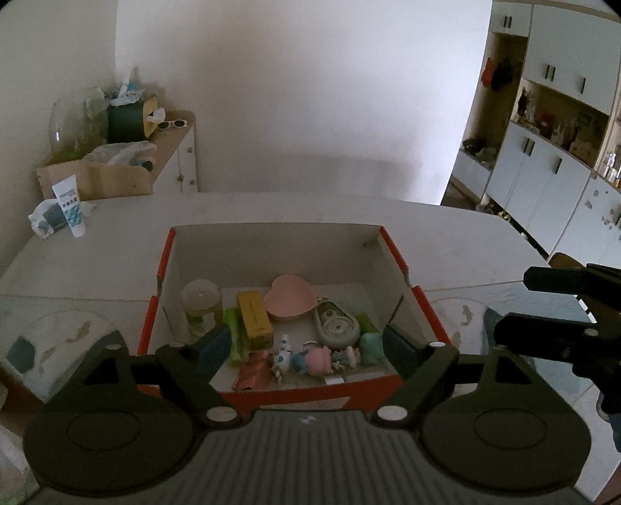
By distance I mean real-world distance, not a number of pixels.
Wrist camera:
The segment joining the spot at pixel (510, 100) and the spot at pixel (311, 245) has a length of 3.2 meters.
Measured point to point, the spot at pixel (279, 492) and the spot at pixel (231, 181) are 1.3 meters apart.
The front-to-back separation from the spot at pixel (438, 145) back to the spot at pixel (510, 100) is 0.9 meters.
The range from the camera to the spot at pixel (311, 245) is 0.4 meters.
